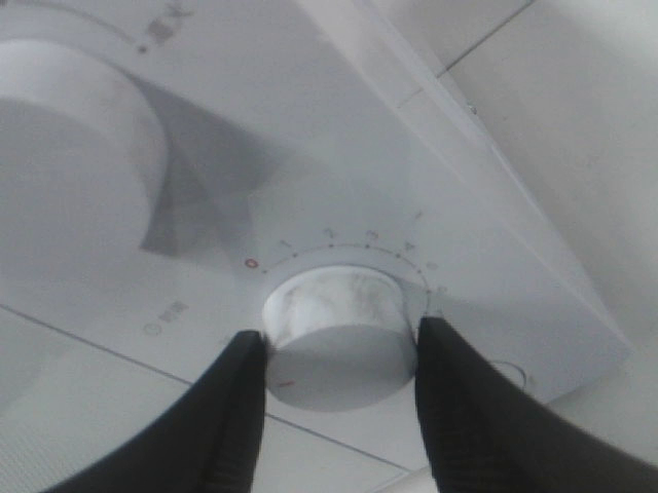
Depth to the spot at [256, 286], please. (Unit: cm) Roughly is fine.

Looking through the camera, the spot at [256, 286] is about 12 cm away.

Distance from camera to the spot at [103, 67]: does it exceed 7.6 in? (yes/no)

No

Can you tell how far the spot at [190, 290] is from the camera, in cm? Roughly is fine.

The range from the camera to the spot at [190, 290] is 12 cm.

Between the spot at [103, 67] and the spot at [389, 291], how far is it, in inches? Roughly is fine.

The direct distance between the spot at [389, 291] and the spot at [103, 67] works out to 3 in.

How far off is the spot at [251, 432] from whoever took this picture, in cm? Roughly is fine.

The range from the camera to the spot at [251, 432] is 10 cm.

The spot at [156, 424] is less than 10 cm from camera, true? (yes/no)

Yes

